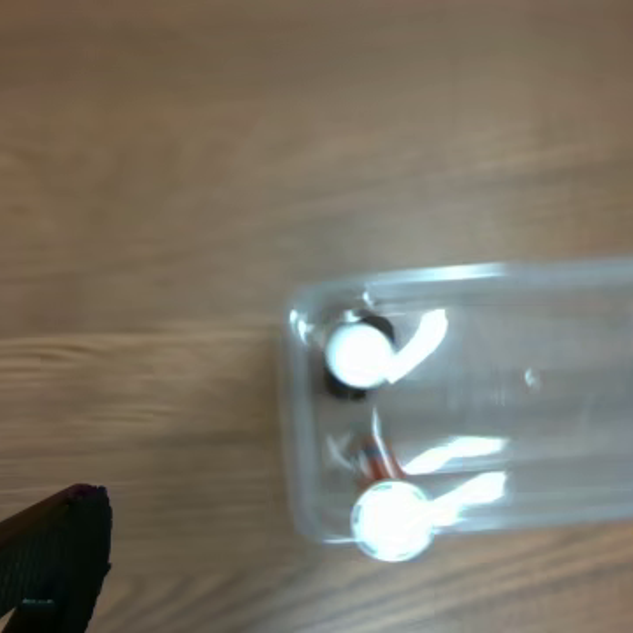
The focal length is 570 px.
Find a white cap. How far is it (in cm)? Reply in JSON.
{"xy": [391, 516], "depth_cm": 24.0}
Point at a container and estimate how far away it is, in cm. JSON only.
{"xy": [607, 385], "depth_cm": 39.7}
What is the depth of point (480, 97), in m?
0.403
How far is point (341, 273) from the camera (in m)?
0.387
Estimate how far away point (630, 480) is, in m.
0.394
